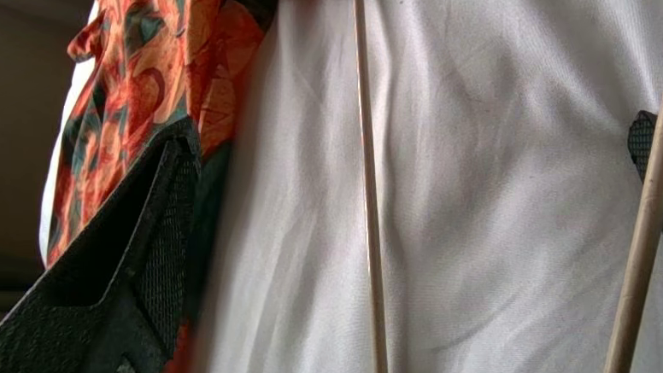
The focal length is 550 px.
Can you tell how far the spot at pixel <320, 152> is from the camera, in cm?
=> 21.1cm
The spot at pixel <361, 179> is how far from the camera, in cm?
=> 18.4cm
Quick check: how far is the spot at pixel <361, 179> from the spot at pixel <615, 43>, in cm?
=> 9.5cm
